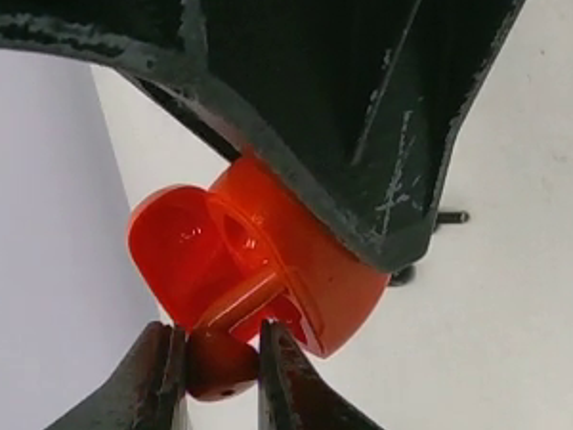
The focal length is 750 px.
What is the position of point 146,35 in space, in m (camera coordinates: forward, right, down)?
(0.077, -0.015, -0.019)

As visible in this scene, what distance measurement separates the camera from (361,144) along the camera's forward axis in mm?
122

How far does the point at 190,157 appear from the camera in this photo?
1.878 ft

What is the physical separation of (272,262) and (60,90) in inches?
23.36

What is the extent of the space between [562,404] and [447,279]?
0.079m

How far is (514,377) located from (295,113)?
0.299m

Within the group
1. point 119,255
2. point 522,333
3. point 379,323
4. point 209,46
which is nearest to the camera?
point 209,46

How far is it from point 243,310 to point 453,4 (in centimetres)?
6.5

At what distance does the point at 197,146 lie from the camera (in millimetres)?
557

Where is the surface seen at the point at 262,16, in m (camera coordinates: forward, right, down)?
(0.098, -0.003, -0.026)

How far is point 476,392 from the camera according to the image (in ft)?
1.302

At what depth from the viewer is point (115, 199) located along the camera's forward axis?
2.360 ft

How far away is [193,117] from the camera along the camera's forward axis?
13.5 cm

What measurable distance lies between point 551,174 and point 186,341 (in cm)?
22.8

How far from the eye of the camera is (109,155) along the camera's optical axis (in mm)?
713

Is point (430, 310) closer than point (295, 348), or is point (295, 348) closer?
point (295, 348)

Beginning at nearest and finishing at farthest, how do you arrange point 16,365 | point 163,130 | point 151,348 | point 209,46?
point 209,46, point 151,348, point 163,130, point 16,365

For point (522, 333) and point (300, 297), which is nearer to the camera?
point (300, 297)

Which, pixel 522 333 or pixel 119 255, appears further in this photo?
pixel 119 255

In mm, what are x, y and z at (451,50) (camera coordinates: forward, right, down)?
(125, 27, -27)

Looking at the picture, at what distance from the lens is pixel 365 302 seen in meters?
0.152

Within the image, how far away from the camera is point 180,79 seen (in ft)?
0.272

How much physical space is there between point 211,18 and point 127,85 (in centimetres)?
55.0
